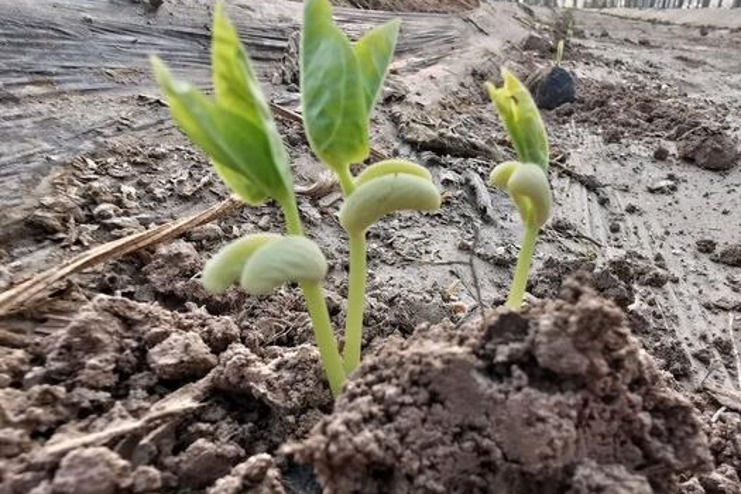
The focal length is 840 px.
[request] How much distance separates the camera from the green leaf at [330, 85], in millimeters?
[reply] 194
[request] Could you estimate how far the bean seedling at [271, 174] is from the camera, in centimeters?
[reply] 19
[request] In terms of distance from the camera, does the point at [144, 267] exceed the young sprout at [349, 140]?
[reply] Yes.
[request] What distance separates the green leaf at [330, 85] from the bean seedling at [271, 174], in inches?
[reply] 1
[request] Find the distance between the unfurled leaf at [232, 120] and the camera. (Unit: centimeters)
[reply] 18
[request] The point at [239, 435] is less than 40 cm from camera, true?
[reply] Yes.
